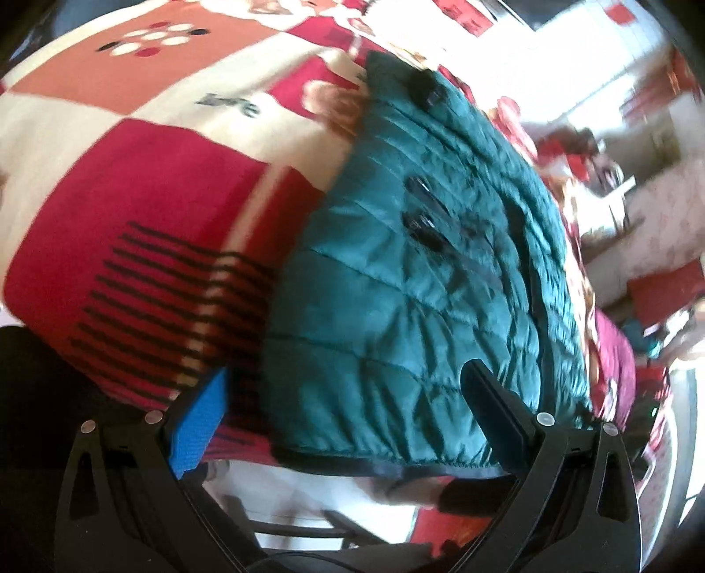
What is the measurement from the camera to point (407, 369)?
0.402ft

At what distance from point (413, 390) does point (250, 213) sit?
5.01 inches

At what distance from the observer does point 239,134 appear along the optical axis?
0.526 feet

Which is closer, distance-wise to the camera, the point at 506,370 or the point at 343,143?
the point at 506,370

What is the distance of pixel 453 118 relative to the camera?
24.2cm

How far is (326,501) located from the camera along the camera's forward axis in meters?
0.48

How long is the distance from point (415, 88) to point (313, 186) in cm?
22.2

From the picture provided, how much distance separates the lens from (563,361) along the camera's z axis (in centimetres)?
26.1

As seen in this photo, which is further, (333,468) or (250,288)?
(250,288)

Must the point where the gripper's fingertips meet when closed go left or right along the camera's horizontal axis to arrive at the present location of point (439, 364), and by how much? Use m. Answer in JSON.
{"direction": "right", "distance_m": 0.048}

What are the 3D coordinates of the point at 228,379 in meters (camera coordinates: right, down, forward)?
(-0.049, 0.038, 0.099)

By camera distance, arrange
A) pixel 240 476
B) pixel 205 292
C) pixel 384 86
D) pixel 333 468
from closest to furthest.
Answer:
pixel 333 468, pixel 205 292, pixel 384 86, pixel 240 476

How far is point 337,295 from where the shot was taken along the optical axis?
0.12 m

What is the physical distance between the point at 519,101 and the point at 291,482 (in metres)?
1.81

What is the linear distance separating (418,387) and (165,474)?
0.11m

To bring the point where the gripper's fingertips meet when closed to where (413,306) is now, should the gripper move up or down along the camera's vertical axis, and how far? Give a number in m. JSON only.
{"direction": "up", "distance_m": 0.025}

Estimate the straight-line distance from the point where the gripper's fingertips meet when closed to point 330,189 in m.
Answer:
0.09

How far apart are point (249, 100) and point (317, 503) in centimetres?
71.1

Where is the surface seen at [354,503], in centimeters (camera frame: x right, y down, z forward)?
(1.5, 52.5, 51.2)

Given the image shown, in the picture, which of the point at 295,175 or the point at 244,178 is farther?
the point at 295,175

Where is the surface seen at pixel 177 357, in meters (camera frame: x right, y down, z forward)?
(-0.077, 0.031, 0.102)

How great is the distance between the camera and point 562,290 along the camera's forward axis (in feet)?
1.11

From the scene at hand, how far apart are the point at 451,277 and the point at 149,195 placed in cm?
19.1

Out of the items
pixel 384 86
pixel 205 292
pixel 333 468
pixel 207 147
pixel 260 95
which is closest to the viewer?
pixel 333 468

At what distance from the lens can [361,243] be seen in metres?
0.14

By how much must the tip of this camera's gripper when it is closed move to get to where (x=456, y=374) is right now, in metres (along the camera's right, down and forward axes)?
(0.060, 0.013, 0.006)

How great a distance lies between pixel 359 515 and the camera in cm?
50.7
